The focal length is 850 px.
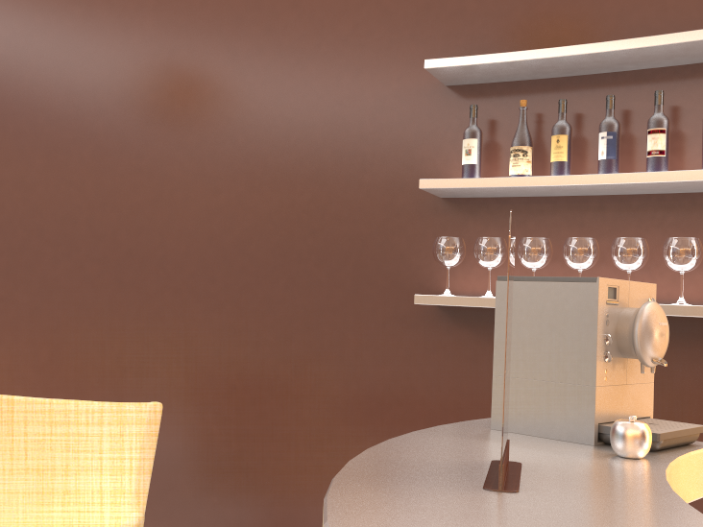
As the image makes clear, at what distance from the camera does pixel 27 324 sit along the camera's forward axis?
3778 mm

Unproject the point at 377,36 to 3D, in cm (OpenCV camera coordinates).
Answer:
(11, -93, 348)

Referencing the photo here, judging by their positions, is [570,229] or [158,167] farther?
[158,167]

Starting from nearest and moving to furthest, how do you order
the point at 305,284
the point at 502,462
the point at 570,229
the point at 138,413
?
1. the point at 502,462
2. the point at 138,413
3. the point at 570,229
4. the point at 305,284

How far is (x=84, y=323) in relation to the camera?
3.74 meters

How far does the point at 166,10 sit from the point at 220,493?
2117 mm

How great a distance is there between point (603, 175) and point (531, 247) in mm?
353

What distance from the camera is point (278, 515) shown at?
3.49 m

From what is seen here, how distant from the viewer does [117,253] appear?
3.73 metres

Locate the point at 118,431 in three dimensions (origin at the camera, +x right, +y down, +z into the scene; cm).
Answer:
(-78, 57, 286)

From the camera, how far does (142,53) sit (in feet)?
12.4

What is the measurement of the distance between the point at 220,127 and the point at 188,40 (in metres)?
0.42

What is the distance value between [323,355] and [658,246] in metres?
1.35

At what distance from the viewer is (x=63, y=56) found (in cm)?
383

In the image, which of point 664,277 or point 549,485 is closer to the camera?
point 549,485

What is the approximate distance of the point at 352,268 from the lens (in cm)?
345

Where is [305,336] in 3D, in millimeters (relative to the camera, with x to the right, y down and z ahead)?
(-188, 300, 3502)

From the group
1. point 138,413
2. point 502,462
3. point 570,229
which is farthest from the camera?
point 570,229

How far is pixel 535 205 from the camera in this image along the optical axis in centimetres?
318

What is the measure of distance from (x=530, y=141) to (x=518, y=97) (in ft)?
0.82

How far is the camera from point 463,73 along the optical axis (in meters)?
3.17

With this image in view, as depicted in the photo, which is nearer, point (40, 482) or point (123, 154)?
point (40, 482)

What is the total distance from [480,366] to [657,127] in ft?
3.50
